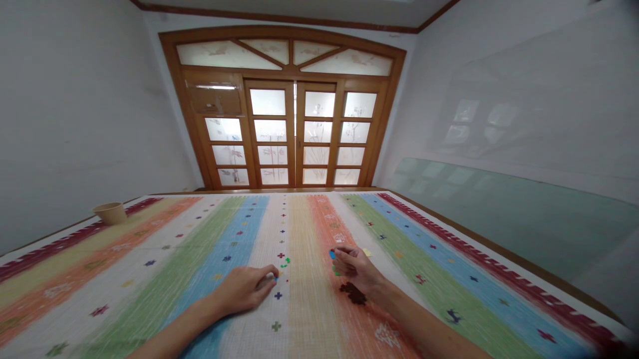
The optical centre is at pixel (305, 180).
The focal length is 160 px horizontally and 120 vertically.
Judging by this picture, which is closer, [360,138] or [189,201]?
[189,201]

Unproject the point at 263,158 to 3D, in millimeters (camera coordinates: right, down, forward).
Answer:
(-634, -438, 2322)

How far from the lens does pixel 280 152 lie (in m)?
2.28

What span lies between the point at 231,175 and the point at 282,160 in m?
0.88

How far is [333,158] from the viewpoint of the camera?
91.05 inches

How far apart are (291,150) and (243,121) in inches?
30.29

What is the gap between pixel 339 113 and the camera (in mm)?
2030

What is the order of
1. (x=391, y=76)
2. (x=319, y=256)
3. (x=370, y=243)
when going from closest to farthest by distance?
1. (x=319, y=256)
2. (x=370, y=243)
3. (x=391, y=76)

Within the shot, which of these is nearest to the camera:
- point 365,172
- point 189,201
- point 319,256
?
point 319,256

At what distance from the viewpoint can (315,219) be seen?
64.3 cm

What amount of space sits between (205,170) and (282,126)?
143.9 cm

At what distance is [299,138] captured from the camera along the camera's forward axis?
7.106 feet

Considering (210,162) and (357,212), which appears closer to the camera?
(357,212)

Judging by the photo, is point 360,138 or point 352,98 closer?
point 352,98

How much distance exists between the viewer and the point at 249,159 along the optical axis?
2.28 meters

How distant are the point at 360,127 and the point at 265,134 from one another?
132.5 centimetres

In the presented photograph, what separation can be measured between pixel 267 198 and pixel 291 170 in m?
1.68

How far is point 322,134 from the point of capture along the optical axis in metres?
2.21

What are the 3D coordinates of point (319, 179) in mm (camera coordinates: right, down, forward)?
(220, -16, 2603)

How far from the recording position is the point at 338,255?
304mm

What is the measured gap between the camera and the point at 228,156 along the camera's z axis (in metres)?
2.24

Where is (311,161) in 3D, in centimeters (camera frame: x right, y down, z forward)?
(8.5, -39.9, 240.0)

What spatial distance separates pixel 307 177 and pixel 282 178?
404 millimetres
